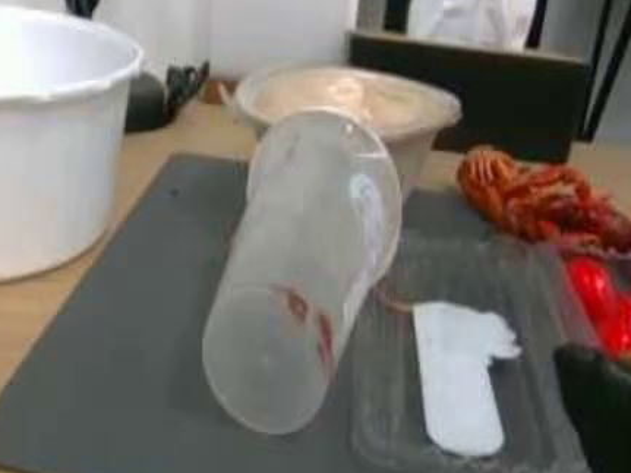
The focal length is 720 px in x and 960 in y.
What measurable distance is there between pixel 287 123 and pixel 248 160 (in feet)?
0.858

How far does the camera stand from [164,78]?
871mm

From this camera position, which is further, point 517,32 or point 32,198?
point 517,32

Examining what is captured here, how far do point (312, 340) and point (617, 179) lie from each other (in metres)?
0.544

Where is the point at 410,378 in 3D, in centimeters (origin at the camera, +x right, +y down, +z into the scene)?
(4.7, 5.5, 37.6)

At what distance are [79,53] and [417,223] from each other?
10.82 inches

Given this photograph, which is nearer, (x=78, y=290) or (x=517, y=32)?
(x=78, y=290)

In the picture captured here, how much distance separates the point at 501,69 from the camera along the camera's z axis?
0.745m

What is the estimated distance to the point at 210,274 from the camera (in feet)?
1.483

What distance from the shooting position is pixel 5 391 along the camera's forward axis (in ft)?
1.042

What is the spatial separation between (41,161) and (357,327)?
0.189 metres

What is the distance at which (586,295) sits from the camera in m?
0.448

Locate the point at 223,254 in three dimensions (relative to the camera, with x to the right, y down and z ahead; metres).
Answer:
(-0.062, 0.009, 0.481)

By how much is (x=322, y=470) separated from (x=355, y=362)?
0.077 m

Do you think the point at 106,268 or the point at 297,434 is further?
the point at 106,268

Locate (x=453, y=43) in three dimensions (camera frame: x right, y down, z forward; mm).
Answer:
(137, -146, 789)

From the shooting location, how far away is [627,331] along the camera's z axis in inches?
15.62

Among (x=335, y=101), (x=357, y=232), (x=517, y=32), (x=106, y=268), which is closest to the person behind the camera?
(x=357, y=232)

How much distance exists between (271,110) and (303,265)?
22.0 cm

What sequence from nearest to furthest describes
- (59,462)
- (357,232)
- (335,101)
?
(59,462) → (357,232) → (335,101)

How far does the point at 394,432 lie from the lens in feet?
1.088

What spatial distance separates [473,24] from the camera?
78.2 centimetres

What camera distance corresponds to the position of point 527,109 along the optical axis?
756 mm
